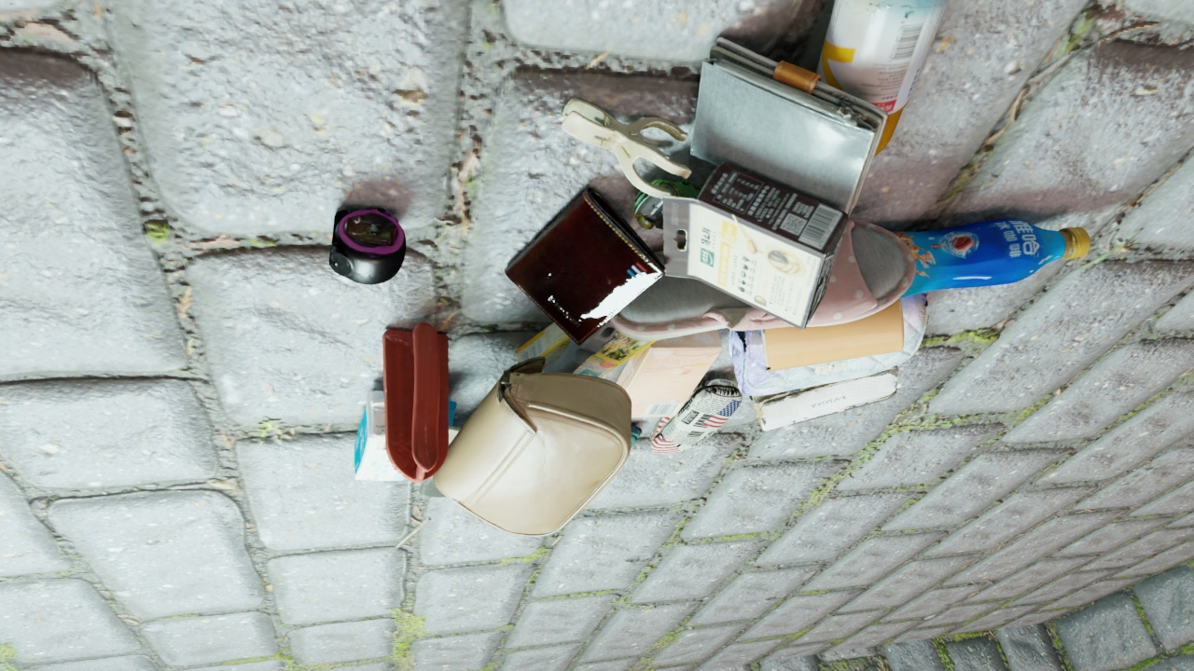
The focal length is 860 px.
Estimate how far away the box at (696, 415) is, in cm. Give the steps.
Edges: (655, 452), (734, 381)
True span: about 13.1 cm
Span in pixels = sqrt((734 - 655)^2 + (452 - 381)^2) = 106 px
Distance = focal length * true span / span in pixels = 860 * 13.1 / 106 = 106.3 cm
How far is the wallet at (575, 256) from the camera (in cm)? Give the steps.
Edges: (541, 310), (629, 224)
True span: about 10.5 cm
Span in pixels = sqrt((629 - 541)^2 + (310 - 224)^2) = 123 px
Distance = focal length * true span / span in pixels = 860 * 10.5 / 123 = 73.4 cm
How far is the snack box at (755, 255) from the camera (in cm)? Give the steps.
Edges: (663, 205), (830, 271)
True span: about 13.9 cm
Span in pixels = sqrt((830 - 663)^2 + (271 - 205)^2) = 180 px
Distance = focal length * true span / span in pixels = 860 * 13.9 / 180 = 66.4 cm
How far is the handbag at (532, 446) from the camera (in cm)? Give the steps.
Edges: (597, 377), (496, 527)
True span: about 17.4 cm
Span in pixels = sqrt((597 - 496)^2 + (527 - 377)^2) = 181 px
Distance = focal length * true span / span in pixels = 860 * 17.4 / 181 = 82.7 cm
